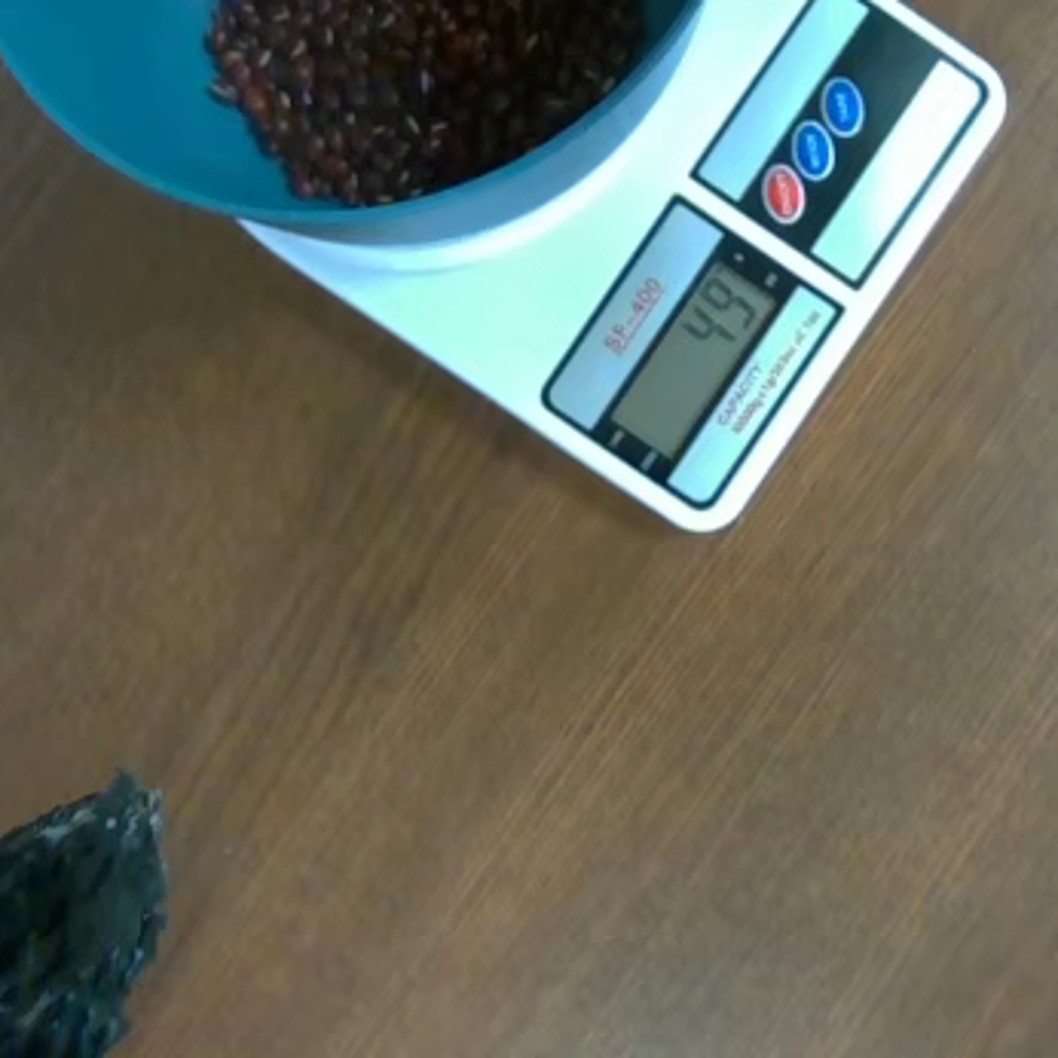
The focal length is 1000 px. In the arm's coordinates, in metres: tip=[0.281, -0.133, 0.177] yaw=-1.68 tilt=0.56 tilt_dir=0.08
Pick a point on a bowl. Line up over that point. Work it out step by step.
Bowl: pixel (117, 81)
Spot straight below the gripper: (707, 690)
Gap right in the image ≈ -0.134 m
Gap up in the image ≈ 0.144 m
Image right, in the arm's axes = (cos(yaw), sin(yaw)) = (cos(-1.68), sin(-1.68)) = (-0.109, -0.994)
Image up, in the arm's axes = (-sin(yaw), cos(yaw)) = (0.994, -0.109)
Move = gap right × image right + gap up × image up = -0.134 × (-0.109, -0.994) + 0.144 × (0.994, -0.109) = (0.158, 0.118) m
Target = tip + move = (0.281, -0.133) + (0.158, 0.118) = (0.439, -0.015) m
Distance to move = √(0.158² + 0.118²) = 0.197 m
Lined up before the move (within 0.02 m)? 0.197 ≥ 0.02, so no
